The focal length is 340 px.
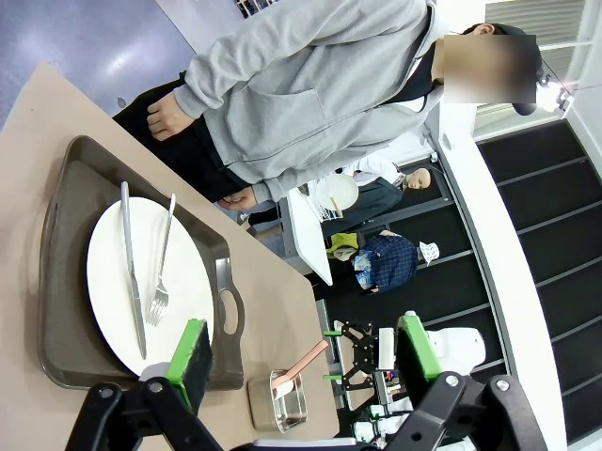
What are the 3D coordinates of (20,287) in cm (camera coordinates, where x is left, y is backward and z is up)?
(26.3, -24.2, -5.3)

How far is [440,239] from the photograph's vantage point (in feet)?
13.194

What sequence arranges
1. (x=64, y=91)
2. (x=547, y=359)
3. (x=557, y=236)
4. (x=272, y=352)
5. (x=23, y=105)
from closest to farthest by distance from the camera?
(x=23, y=105), (x=64, y=91), (x=272, y=352), (x=547, y=359), (x=557, y=236)

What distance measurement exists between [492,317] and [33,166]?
423.4 cm

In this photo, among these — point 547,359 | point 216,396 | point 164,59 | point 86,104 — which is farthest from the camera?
point 547,359

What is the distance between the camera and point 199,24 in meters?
2.686

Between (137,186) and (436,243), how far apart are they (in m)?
4.082

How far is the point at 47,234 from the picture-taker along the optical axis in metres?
0.287

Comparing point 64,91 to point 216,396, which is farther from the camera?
point 216,396

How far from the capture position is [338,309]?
437.6 centimetres

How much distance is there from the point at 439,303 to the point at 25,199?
13.699ft

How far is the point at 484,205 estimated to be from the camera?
3.660m

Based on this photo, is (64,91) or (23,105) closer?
(23,105)

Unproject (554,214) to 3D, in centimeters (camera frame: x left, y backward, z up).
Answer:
(-296.5, -321.4, 18.5)

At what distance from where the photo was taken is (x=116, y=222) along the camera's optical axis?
0.380 m

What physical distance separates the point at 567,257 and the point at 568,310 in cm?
59.4

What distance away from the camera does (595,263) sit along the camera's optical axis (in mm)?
2823

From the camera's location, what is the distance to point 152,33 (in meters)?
2.156

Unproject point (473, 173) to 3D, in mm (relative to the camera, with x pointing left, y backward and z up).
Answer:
(-2153, -3836, 710)

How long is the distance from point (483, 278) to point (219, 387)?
389.6 cm

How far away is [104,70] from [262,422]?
1910 mm

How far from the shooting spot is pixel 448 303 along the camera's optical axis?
379.5cm

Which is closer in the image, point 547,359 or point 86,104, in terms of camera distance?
point 86,104
